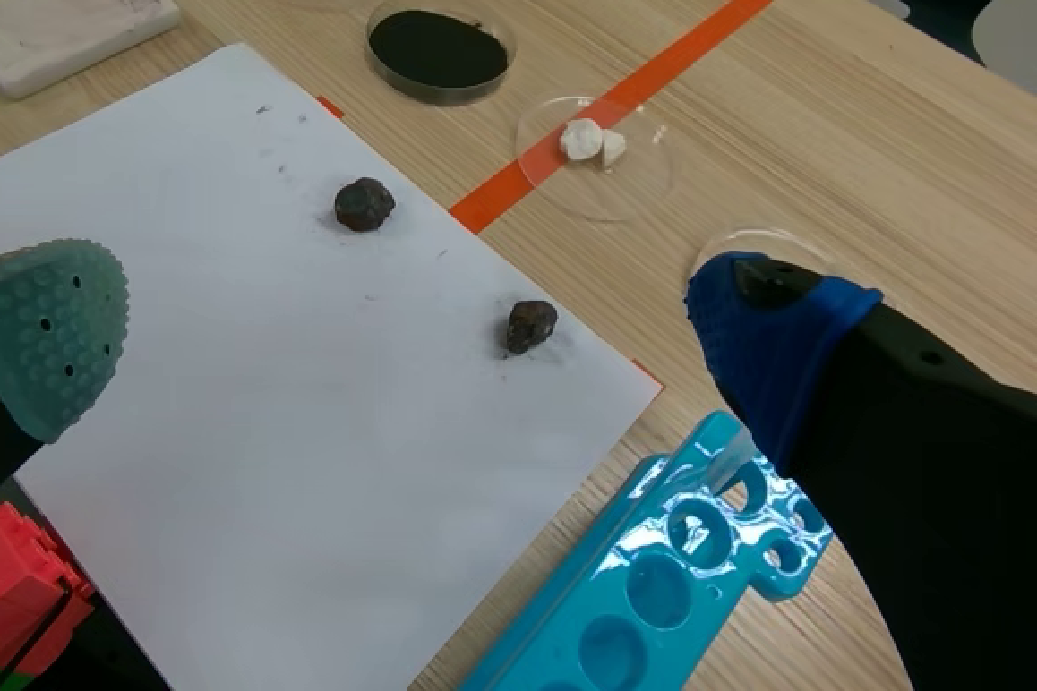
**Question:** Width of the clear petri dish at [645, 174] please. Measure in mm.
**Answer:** ~90mm.

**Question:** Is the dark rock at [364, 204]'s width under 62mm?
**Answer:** Yep.

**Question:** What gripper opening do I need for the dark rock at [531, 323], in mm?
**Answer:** ~20mm.

